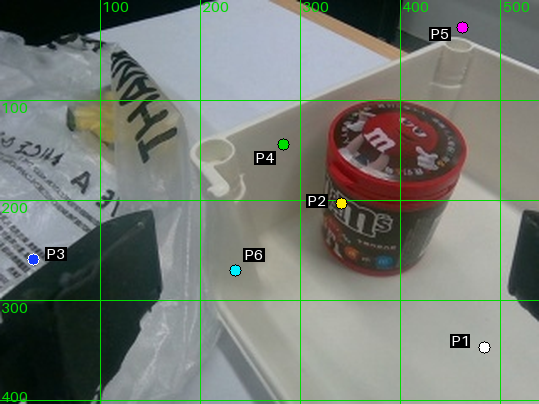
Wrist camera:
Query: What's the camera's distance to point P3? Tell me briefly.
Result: Roughly 0.220 m.
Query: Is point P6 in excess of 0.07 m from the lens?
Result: Yes.
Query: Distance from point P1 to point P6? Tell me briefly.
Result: 0.129 m
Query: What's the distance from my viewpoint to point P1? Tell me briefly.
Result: Somewhere near 0.172 m.
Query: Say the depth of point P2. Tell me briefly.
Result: Somewhere near 0.174 m.
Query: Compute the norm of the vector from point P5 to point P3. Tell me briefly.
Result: 1.599 m or so.
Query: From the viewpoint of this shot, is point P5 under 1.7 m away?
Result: Yes.
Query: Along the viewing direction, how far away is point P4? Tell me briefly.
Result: Maybe 0.187 m.
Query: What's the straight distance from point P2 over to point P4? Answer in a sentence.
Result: I'd say 0.042 m.
